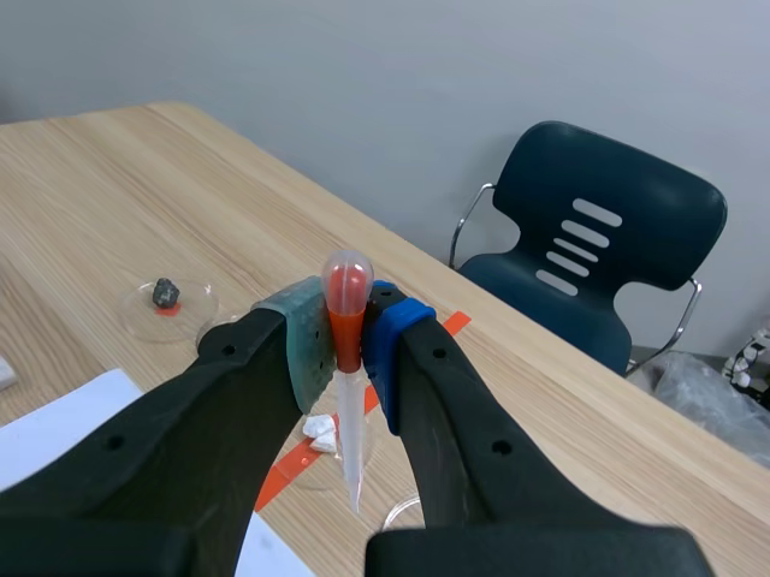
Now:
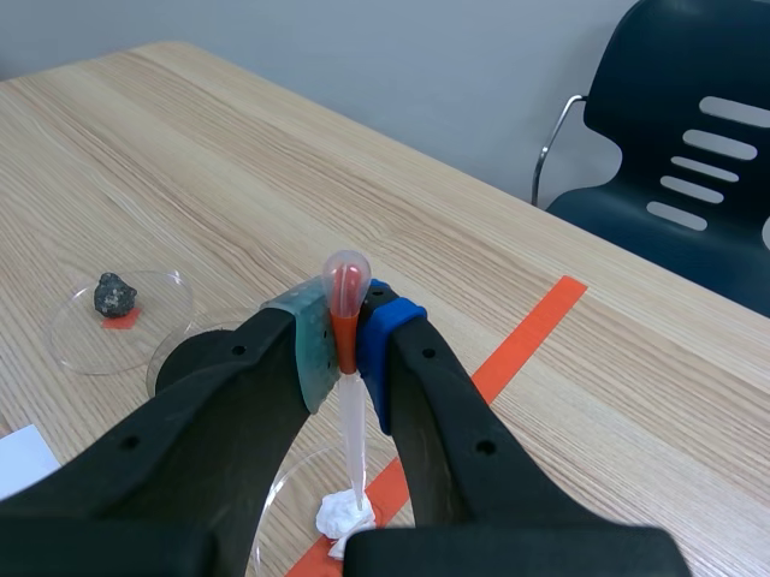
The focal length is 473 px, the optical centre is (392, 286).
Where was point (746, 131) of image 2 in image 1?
[603, 227]
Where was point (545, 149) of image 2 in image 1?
[462, 220]
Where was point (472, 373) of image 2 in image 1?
hidden
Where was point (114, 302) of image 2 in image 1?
[167, 297]
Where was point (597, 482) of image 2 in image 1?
hidden
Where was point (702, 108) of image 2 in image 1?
[574, 206]
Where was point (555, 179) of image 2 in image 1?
[468, 245]
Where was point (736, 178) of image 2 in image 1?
[597, 259]
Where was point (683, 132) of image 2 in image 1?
[562, 221]
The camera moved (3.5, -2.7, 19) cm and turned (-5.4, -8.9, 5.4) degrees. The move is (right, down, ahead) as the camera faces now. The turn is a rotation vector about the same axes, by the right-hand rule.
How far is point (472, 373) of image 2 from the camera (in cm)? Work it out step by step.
Match in image 1: hidden, so can't triangulate
Depth: about 30.2 cm
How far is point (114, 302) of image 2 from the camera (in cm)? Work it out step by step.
Match in image 1: (167, 297)
Lens distortion: small
Corrected for the turn = (167, 297) rotated by (5.4, 8.9, -5.4) degrees = (251, 270)
Shift in x = 251 - 114 = 137 px
Pixels from centre = 251 - 392 = -141 px
Depth = (focal length * move right - pixels from centre * move ahead) / shift = (473 * 3.5 - (-141) * 19) / 137 = (1655.5 - (-2679)) / 137 = 4334.5 / 137 = 31.6 cm
